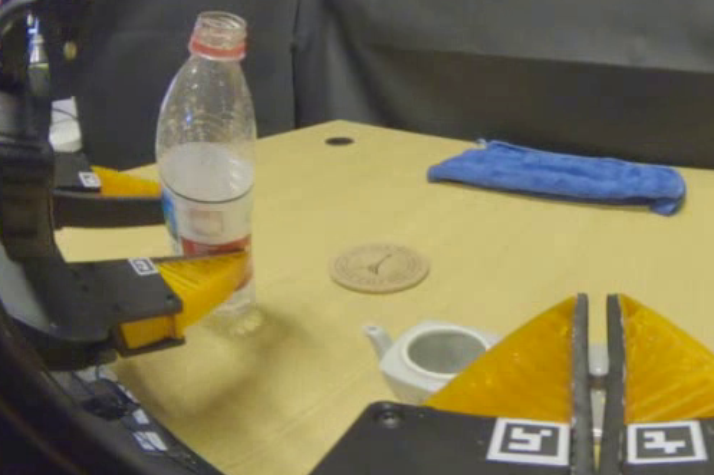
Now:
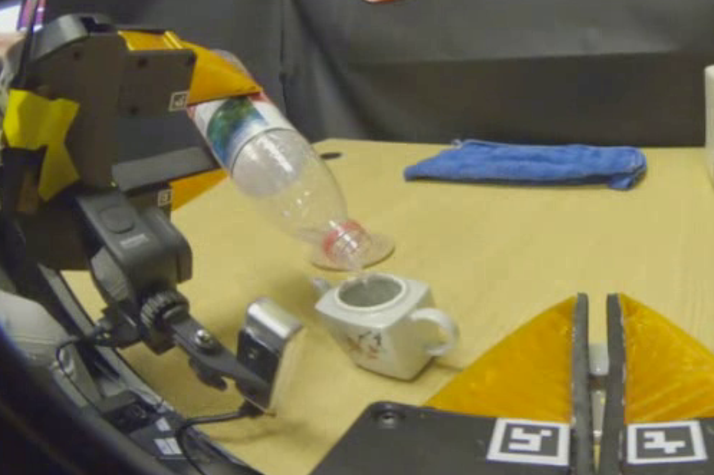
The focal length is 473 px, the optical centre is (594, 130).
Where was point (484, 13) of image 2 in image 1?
[523, 8]
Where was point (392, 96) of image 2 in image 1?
[410, 82]
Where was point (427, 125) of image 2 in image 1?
[445, 117]
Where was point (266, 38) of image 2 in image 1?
[280, 6]
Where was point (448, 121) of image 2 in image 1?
[469, 116]
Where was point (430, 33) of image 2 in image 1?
[461, 22]
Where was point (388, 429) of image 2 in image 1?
on the gripper
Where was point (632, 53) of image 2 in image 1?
[679, 69]
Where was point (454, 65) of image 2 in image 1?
[484, 59]
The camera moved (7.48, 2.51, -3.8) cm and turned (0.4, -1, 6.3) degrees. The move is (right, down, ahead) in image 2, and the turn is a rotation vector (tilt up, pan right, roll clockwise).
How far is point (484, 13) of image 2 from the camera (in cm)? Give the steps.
Same point in image 1: (523, 8)
Lens distortion: too large to triangulate
Estimated depth ≈ 91.5 cm
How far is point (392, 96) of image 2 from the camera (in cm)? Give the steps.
Same point in image 1: (410, 82)
Lens distortion: too large to triangulate
Estimated depth ≈ 105.6 cm
